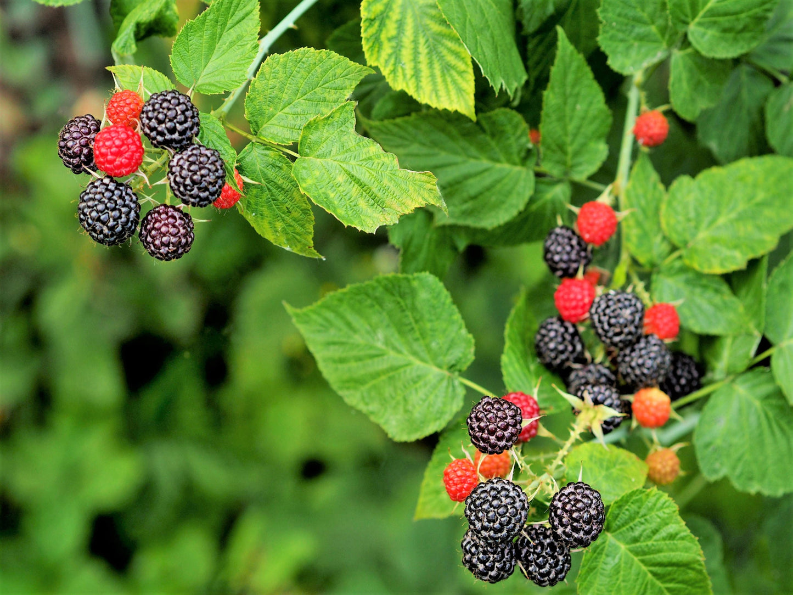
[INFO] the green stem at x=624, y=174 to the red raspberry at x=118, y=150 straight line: 14 centimeters
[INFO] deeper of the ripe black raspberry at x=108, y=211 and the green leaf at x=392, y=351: The green leaf
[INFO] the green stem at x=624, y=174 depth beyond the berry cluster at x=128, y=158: 8 centimeters
